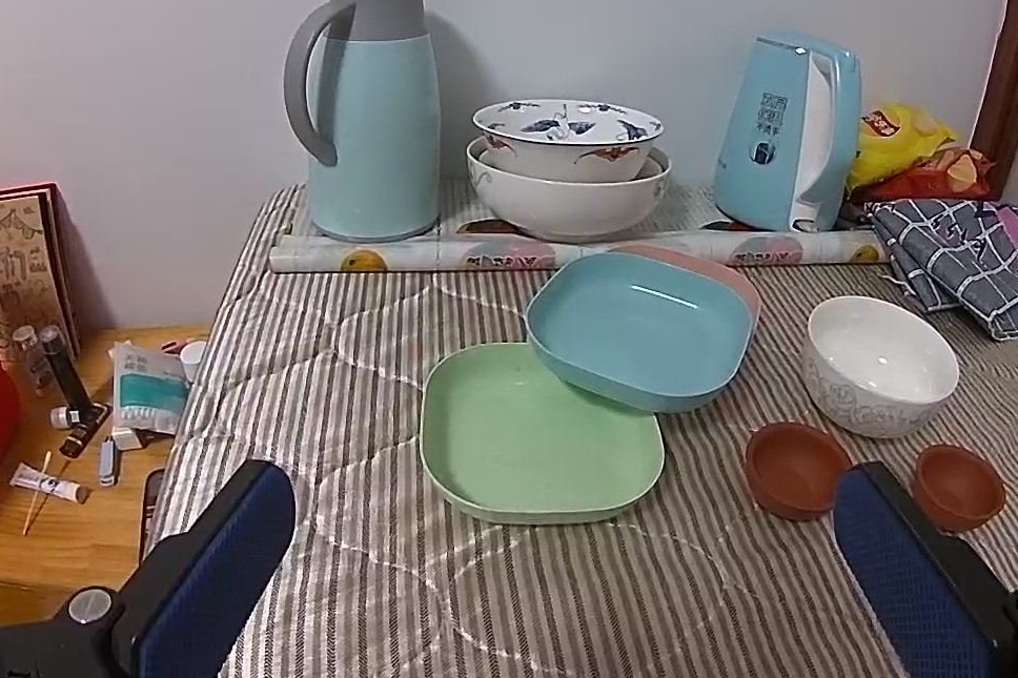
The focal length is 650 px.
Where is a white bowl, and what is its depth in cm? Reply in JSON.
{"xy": [880, 365], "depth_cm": 46.3}
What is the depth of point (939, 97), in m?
0.792
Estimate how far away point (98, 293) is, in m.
0.664
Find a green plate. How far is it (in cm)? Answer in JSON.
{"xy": [540, 433], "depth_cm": 40.1}
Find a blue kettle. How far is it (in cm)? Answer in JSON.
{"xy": [786, 145], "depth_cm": 61.3}
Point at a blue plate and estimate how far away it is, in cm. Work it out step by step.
Pixel: (638, 333)
Opposite edges: (531, 298), (746, 355)
Apparent size = sqrt((746 - 531)**2 + (355 - 298)**2) = 222 px
Real size ~ 14.8 cm
Distance from the camera = focal length * real size / apparent size = 650 * 14.8 / 222 = 43.3 cm
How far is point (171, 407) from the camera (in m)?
0.552
